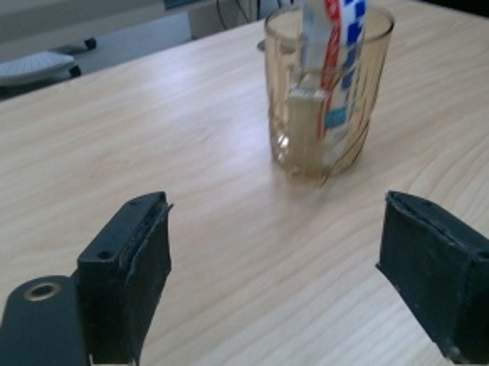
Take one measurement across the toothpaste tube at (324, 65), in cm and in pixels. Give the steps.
True size ≈ 2.9 cm
Edge pixels: (302, 65), (354, 67)
Size in the image = √((354 - 302)² + (67 - 65)²) = 52 px
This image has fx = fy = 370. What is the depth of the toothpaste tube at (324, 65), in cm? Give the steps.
Distance = focal length × true size / size in the image = 370 × 2.9 / 52 = 20.6 cm
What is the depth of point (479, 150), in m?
0.28
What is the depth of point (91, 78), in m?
0.42
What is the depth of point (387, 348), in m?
0.18
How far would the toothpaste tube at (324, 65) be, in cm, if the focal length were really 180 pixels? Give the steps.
Distance = focal length × true size / size in the image = 180 × 2.9 / 52 = 10.0 cm
